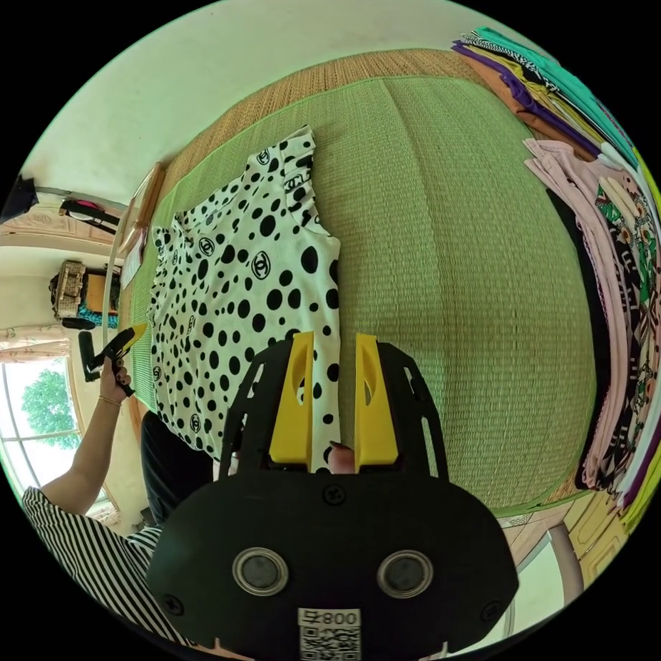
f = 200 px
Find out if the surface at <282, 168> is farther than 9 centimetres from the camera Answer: yes
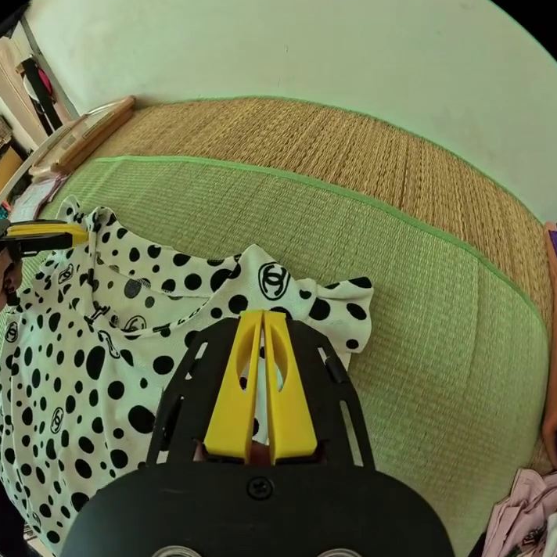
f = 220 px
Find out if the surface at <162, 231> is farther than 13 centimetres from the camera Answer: yes
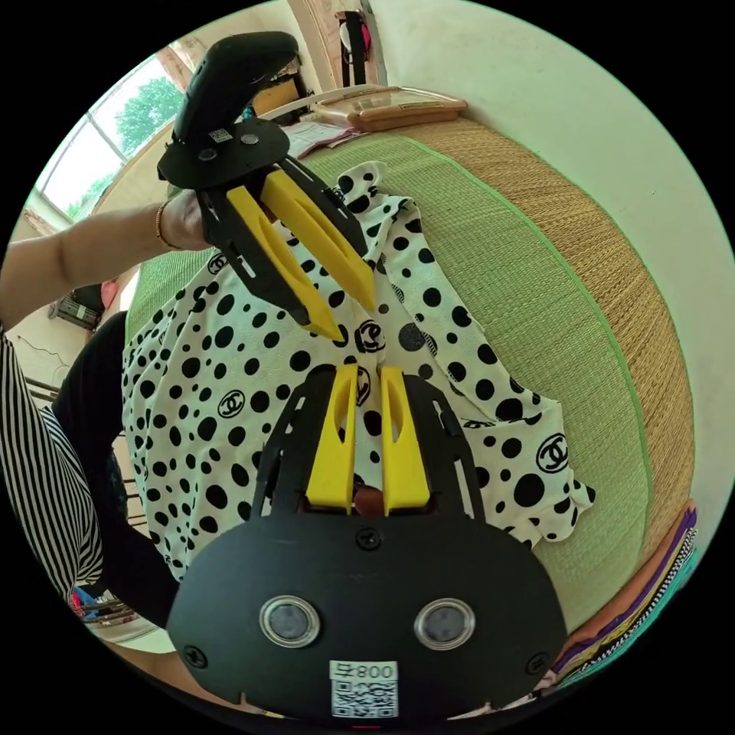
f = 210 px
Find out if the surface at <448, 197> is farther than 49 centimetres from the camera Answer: no
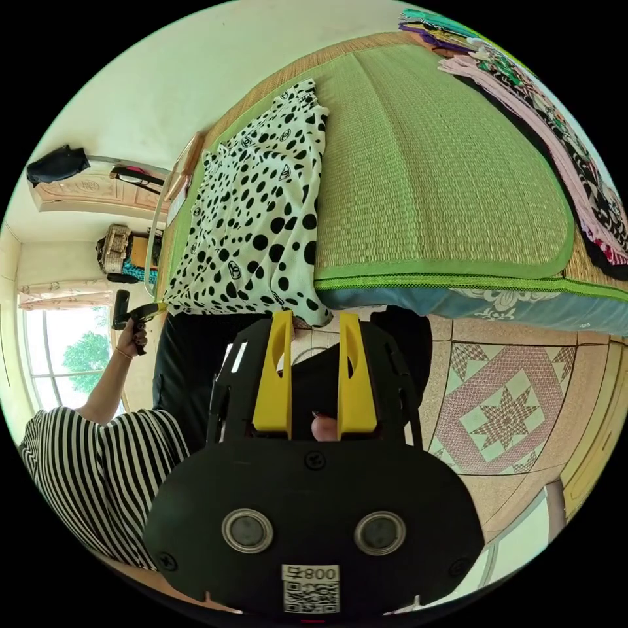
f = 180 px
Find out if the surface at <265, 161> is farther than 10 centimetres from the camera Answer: yes
